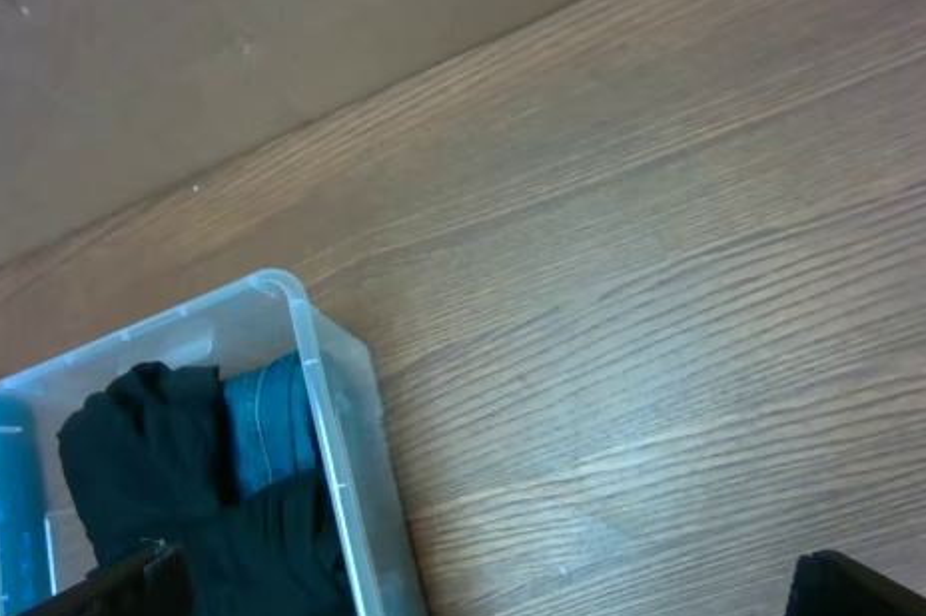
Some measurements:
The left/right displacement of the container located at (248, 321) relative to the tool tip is 17.6 centimetres left.
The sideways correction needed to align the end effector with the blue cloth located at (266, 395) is 16.5 centimetres left.
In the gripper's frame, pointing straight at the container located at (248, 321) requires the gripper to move down.
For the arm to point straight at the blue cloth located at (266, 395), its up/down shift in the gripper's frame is 15.7 centimetres down.
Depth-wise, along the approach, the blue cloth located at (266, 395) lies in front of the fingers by 34.1 centimetres.
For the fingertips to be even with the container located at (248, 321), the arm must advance 35.7 centimetres.
